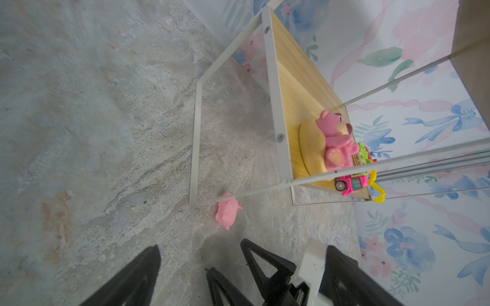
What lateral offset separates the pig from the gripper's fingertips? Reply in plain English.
To line the gripper up with the pig, it needs to move 18 millimeters left.
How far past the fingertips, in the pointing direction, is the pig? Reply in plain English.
The axial distance from the jaws to the pig is 143 millimeters.
